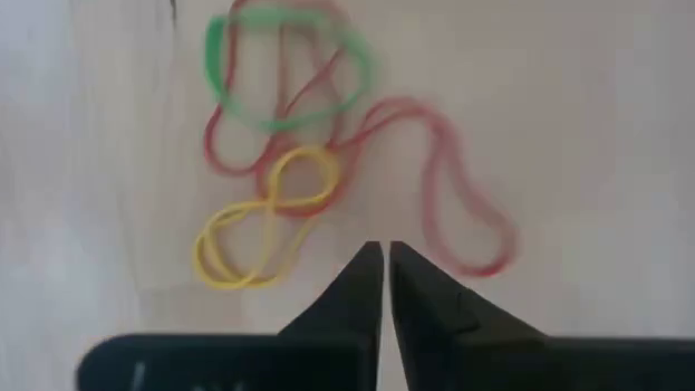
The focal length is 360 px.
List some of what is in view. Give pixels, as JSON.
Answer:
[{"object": "loose rubber bands", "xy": [292, 187]}]

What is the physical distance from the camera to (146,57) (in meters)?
0.153

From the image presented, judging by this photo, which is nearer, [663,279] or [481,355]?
[481,355]

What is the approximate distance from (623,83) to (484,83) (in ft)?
0.184

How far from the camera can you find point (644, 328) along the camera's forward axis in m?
0.159

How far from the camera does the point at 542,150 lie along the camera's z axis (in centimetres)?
15.1

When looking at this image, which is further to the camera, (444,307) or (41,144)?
(41,144)

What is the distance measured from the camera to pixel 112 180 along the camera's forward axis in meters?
0.161

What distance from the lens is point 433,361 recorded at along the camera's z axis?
0.207 ft

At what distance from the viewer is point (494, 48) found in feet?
0.483

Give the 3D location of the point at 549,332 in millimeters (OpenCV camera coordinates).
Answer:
(90, 61, 161)

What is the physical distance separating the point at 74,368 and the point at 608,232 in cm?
25.4

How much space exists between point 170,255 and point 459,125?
0.458 feet

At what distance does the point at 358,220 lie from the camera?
0.158 m

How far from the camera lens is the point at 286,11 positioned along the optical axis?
14.9 cm

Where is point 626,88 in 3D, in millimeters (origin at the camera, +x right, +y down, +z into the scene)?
(114, -43, 147)

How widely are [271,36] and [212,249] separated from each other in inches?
3.77
